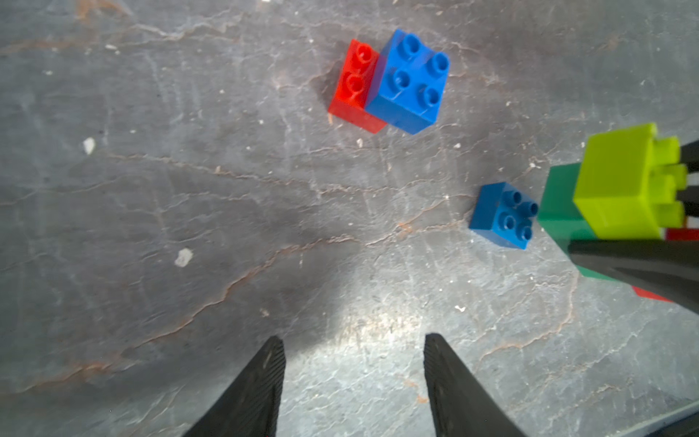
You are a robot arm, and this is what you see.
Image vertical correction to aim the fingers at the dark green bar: Up.
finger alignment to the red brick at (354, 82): Right by 0.001 m, then up by 0.087 m.
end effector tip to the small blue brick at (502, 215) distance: 0.123 m.
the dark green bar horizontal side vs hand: Right.
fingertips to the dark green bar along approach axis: 0.047 m.
